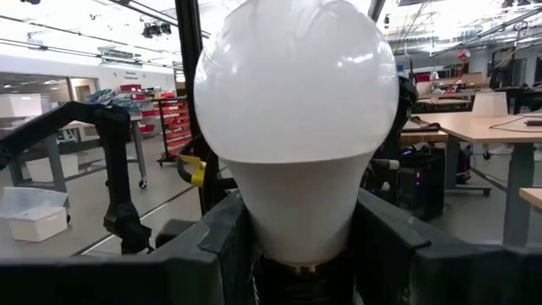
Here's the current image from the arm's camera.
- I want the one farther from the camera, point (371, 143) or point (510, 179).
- point (510, 179)
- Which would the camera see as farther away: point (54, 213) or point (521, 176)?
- point (54, 213)
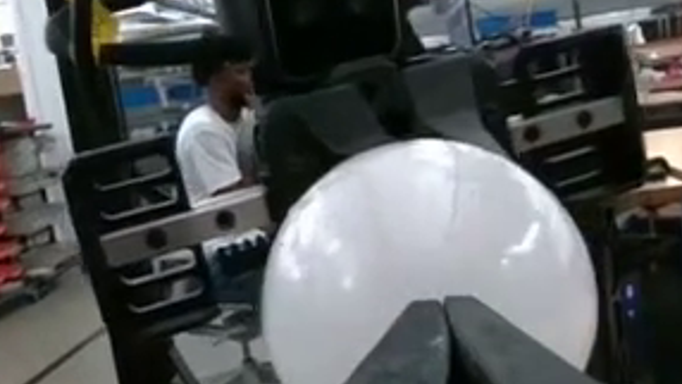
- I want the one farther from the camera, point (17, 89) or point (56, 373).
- point (17, 89)
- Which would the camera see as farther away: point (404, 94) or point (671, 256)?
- point (671, 256)
